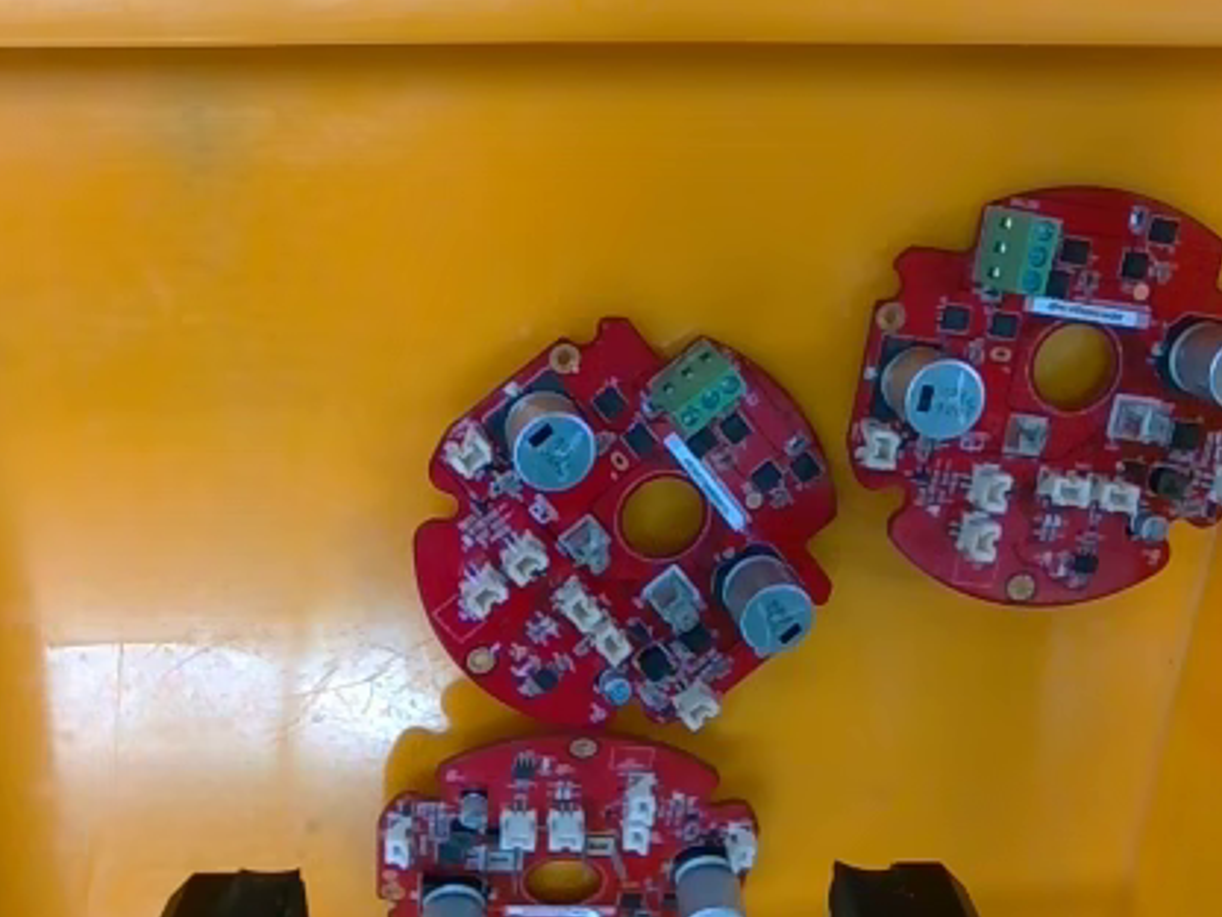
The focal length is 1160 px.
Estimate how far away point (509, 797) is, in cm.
26.8
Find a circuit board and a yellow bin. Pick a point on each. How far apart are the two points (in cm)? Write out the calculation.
Circuit board: pixel (950, 392), depth ≈ 22.3 cm
Yellow bin: pixel (245, 77), depth ≈ 21.5 cm
Difference across the image ≈ 14.7 cm
Depth difference = 22.3 - 21.5 = 0.8 cm
Straight-line distance = √(difference across the image² + depth difference²) = √(14.7² + 0.8²) = 14.7 cm
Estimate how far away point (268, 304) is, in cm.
23.2
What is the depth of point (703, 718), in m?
0.260
